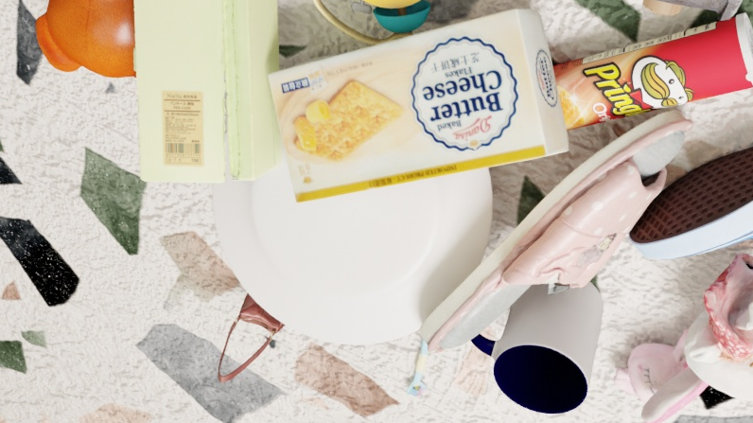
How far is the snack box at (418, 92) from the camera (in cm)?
64.0
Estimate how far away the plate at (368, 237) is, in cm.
71.5
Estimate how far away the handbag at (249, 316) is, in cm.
84.8
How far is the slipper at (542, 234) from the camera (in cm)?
65.9
